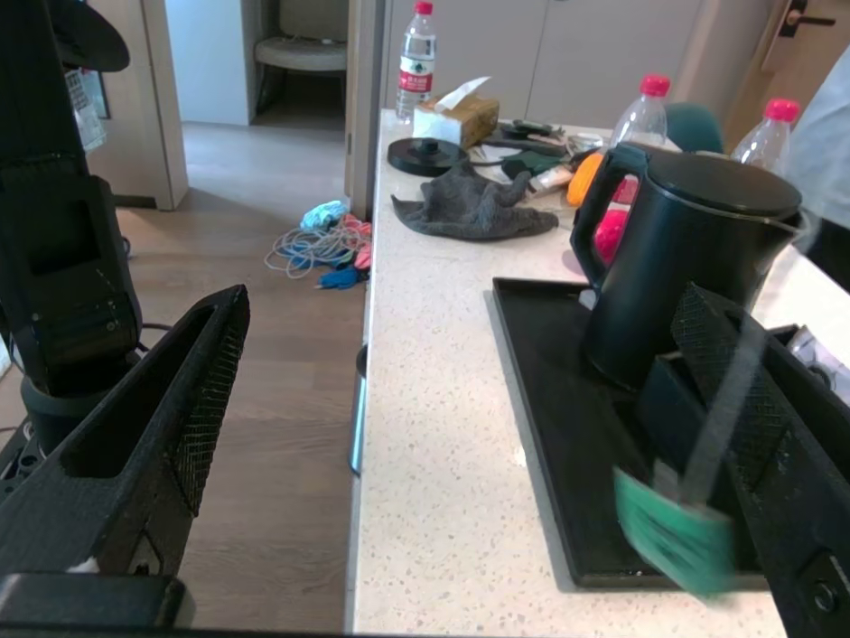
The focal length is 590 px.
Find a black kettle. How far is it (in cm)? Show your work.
Location: (684, 261)
Opposite edges: (611, 383), (717, 158)
Apparent size = sqrt((717 - 611)^2 + (383 - 158)^2) = 249 px
Actual size ≈ 21.4 cm
Depth = focal length * actual size / apparent size = 590 * 21.4 / 249 = 50.7 cm
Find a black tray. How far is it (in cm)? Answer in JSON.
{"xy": [554, 426], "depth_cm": 48.9}
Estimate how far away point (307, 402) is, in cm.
171.1
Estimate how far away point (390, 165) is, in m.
0.943
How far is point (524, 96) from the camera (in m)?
2.098
